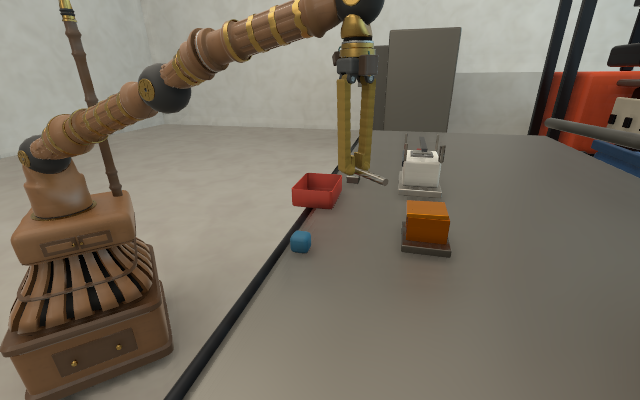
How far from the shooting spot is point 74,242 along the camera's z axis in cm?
113.8

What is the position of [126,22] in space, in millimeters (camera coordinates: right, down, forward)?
(-4356, -3996, 6937)

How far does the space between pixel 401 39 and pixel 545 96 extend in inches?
84.72

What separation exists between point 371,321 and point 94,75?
799.8cm

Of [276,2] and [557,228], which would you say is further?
[276,2]

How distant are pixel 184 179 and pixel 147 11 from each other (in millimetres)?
5926

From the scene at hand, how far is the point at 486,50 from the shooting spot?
5.914 meters

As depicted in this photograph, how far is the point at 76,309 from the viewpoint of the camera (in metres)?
1.147

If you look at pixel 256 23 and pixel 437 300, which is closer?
pixel 437 300

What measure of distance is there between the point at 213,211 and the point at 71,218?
5.864 feet

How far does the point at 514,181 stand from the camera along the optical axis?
107.6cm

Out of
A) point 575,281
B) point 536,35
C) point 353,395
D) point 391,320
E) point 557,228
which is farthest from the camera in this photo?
point 536,35

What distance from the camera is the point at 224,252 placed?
2260 millimetres

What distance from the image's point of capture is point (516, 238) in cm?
70.8

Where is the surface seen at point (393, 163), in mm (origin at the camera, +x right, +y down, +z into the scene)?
(312, -155, 1307)

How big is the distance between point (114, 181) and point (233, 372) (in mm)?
1265

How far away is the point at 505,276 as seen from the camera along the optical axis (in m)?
0.577

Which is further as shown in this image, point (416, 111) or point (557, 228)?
point (416, 111)

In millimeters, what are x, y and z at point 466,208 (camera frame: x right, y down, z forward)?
(412, 24, 867)

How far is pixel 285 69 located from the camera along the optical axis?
6986 mm

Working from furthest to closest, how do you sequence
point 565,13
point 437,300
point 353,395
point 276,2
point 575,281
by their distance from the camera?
point 276,2 → point 565,13 → point 575,281 → point 437,300 → point 353,395

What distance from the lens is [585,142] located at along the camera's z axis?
3647mm

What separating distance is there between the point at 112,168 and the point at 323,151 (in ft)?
13.197
